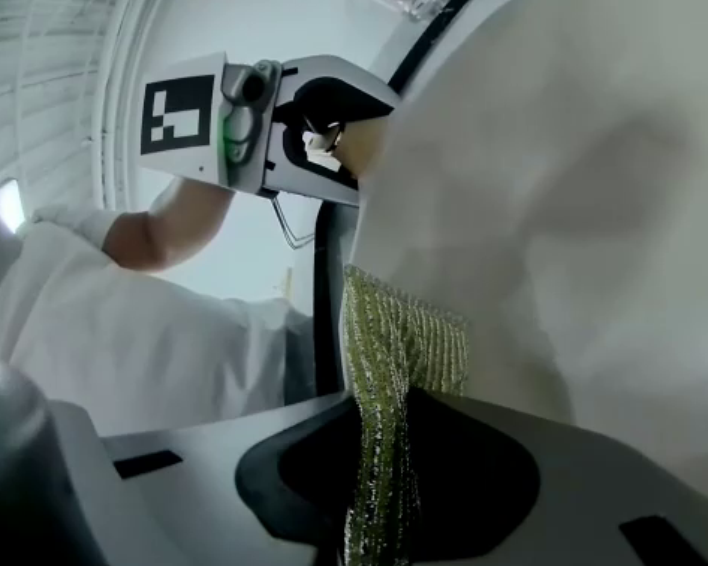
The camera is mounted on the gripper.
What's the depth to the point at (243, 393)?
=> 0.196 meters
How far is it from the point at (243, 393) over to the point at (401, 65)?
=> 0.335 meters
camera to the point at (401, 65) distance pls
=> 0.155 meters
how far is the point at (244, 238) from the point at (243, 147) in real life
=> 2.411 meters
How far from the camera would you say the point at (295, 340) is?
=> 0.230 meters
Report the depth value at the point at (503, 376).
=> 0.118 meters
The point at (243, 147) is how far from the camera?
=> 0.145 meters
